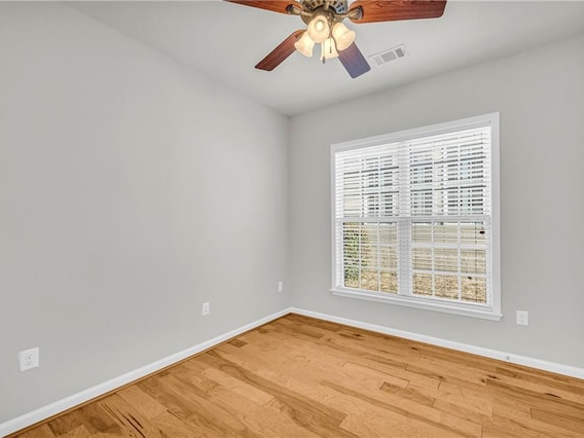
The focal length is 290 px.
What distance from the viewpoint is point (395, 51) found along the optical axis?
7.92 feet

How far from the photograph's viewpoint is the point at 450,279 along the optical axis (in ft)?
9.15

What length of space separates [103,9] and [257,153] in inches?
71.6

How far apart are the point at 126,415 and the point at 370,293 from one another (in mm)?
2416

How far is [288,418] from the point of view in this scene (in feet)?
5.98

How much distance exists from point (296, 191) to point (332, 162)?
638mm

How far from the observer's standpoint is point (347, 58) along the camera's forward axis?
1955 millimetres

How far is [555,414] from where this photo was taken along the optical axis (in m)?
1.78

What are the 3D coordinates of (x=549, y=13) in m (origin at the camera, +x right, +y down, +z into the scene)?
(1.79, -1.42, 1.95)

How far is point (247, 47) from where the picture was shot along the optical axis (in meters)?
2.40

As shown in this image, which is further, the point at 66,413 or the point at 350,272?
the point at 350,272

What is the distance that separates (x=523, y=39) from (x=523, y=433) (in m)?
2.75

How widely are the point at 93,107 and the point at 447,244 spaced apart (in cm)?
318

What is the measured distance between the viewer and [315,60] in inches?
101

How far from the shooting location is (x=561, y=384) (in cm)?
210

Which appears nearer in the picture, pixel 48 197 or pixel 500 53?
pixel 48 197

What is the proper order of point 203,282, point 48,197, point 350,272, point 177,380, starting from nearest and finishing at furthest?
point 48,197
point 177,380
point 203,282
point 350,272

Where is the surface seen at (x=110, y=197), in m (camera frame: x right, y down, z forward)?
(-1.34, -0.16, 2.20)

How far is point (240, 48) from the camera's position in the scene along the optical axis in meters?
2.42

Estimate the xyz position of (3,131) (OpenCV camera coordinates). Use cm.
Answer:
(-167, -51, 174)

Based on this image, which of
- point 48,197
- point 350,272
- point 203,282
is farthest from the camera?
point 350,272

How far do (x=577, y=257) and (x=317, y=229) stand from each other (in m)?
2.43

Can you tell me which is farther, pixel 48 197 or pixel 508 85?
pixel 508 85
